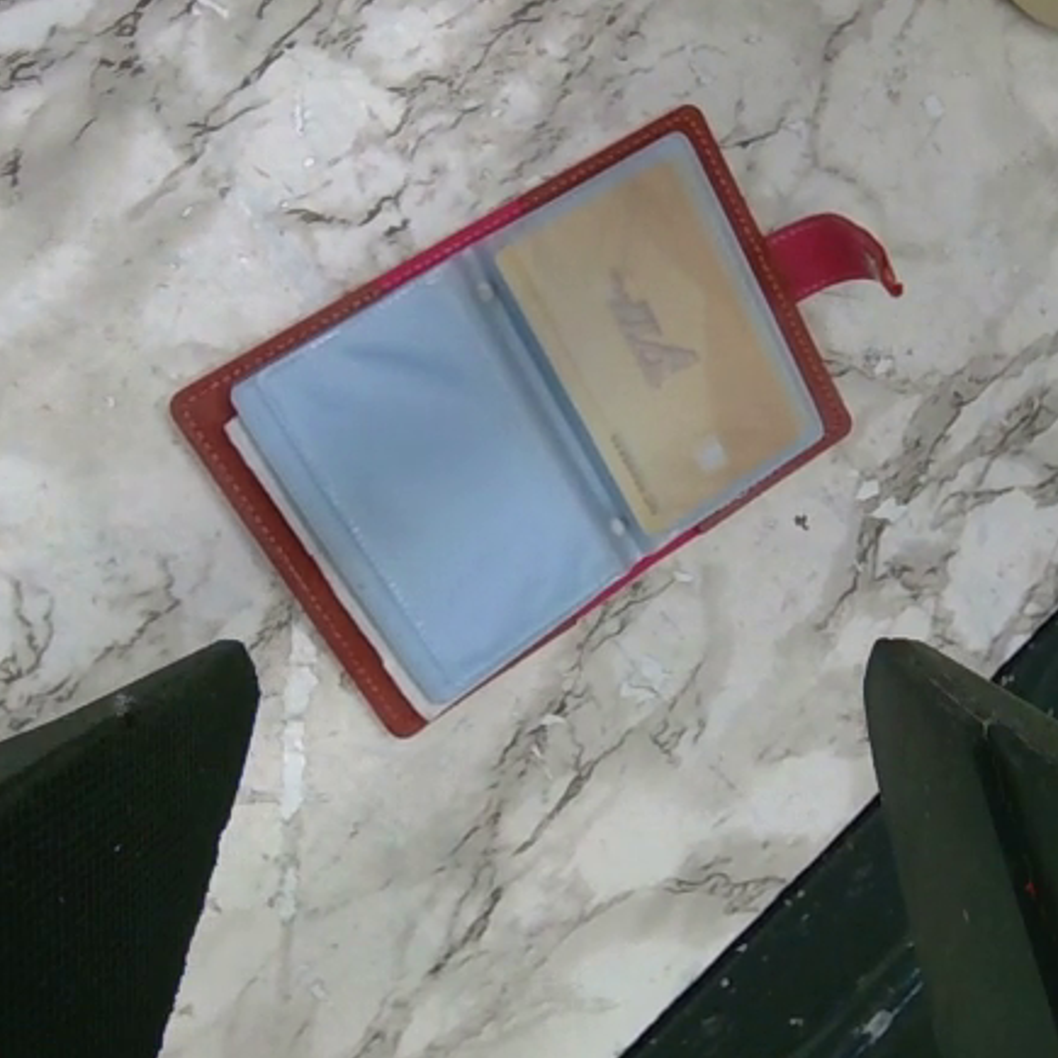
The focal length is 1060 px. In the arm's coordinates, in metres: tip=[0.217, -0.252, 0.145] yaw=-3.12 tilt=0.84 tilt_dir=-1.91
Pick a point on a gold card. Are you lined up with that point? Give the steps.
Gold card: at (618, 273)
Spot straight below the gripper: (391, 559)
Error right in the image ~ 0.060 m
Error up in the image ~ 0.072 m
Image right, in the arm's axes = (cos(yaw), sin(yaw)) = (cos(-3.12), sin(-3.12)) = (-1.000, -0.022)
Image up, in the arm's axes = (-sin(yaw), cos(yaw)) = (0.022, -1.000)
Move = error right * image right + error up * image up = 0.060 * (-1.000, -0.022) + 0.072 * (0.022, -1.000) = (-0.058, -0.073) m
Target = tip + move = (0.217, -0.252) + (-0.058, -0.073) = (0.159, -0.325) m
Length of the move = sqrt((-0.058)**2 + (-0.073)**2) = 0.093 m
Lined up (within 0.02 m)? 0.093 >= 0.02, so no
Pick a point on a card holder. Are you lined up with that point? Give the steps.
Card holder: at (475, 443)
Spot straight below the gripper: (391, 559)
Error right in the image ~ 0.022 m
Error up in the image ~ 0.029 m
Image right, in the arm's axes = (cos(yaw), sin(yaw)) = (cos(-3.12), sin(-3.12)) = (-1.000, -0.022)
Image up, in the arm's axes = (-sin(yaw), cos(yaw)) = (0.022, -1.000)
Move = error right * image right + error up * image up = 0.022 * (-1.000, -0.022) + 0.029 * (0.022, -1.000) = (-0.021, -0.029) m
Target = tip + move = (0.217, -0.252) + (-0.021, -0.029) = (0.196, -0.281) m
Length of the move = sqrt((-0.021)**2 + (-0.029)**2) = 0.036 m
Lined up (within 0.02 m)? 0.036 >= 0.02, so no
